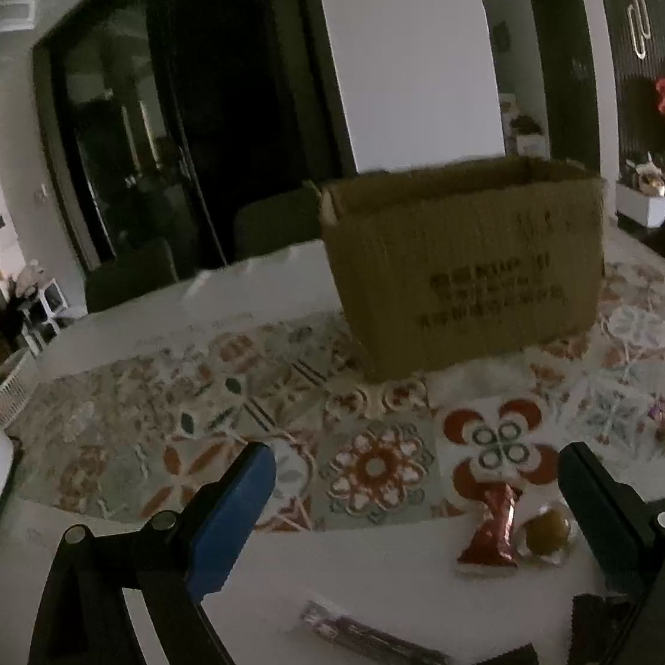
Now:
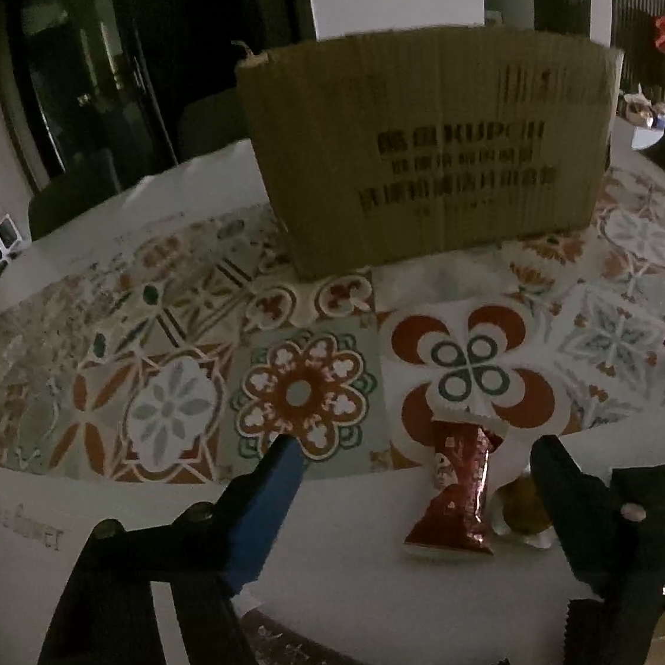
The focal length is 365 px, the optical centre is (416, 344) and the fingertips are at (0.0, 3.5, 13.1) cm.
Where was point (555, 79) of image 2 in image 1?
[554, 218]
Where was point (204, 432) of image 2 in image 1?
[298, 495]
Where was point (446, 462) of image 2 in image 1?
[485, 507]
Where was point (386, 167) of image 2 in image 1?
[434, 299]
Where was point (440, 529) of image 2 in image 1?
[481, 550]
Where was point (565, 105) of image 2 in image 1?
[564, 236]
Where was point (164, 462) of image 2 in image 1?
[264, 516]
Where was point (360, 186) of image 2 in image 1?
[415, 313]
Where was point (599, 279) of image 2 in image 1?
[600, 370]
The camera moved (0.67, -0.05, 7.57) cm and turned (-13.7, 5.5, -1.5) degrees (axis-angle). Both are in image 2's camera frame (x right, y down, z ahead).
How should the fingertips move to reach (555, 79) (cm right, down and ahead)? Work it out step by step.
Same point in image 1: (554, 218)
Lens distortion: too large to triangulate
Depth by eye: about 15.7 cm
Right of the camera: about 8.0 cm
Down from the camera: about -15.2 cm
From the fingertips = (right, down, depth) - fingertips = (8.0, -15.2, 15.7) - (0.0, 3.5, 13.1) = (8.0, -18.7, 2.6) cm
Would the fingertips close on that exact spot? no
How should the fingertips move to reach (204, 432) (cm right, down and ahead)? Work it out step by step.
Same point in image 1: (298, 495)
Lens distortion: too large to triangulate
Depth by eye: about 17.1 cm
Right of the camera: about -11.6 cm
Down from the camera: about 4.8 cm
From the fingertips = (right, down, depth) - fingertips = (-11.6, 4.8, 17.1) - (0.0, 3.5, 13.1) = (-11.6, 1.3, 4.0) cm
Would the fingertips close on that exact spot? no
